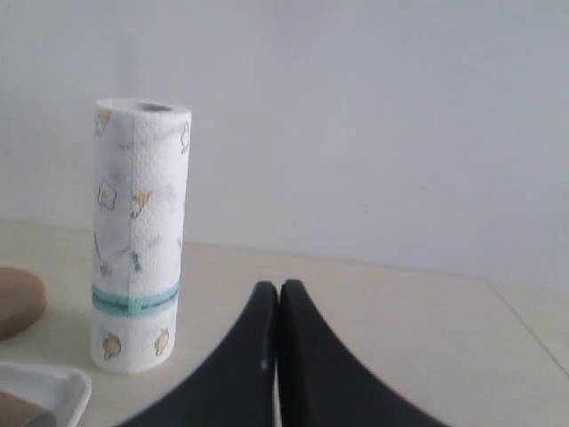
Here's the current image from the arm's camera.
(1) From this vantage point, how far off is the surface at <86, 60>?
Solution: Roughly 0.613 m.
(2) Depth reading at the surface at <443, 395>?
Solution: It's roughly 0.451 m from the lens.
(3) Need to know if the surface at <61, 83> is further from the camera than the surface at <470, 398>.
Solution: Yes.
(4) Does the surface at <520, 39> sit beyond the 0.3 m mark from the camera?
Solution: Yes.
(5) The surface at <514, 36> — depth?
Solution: The depth is 0.592 m.
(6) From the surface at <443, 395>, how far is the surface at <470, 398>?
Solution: I get 0.029 m.
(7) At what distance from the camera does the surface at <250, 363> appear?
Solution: Estimated at 0.077 m.
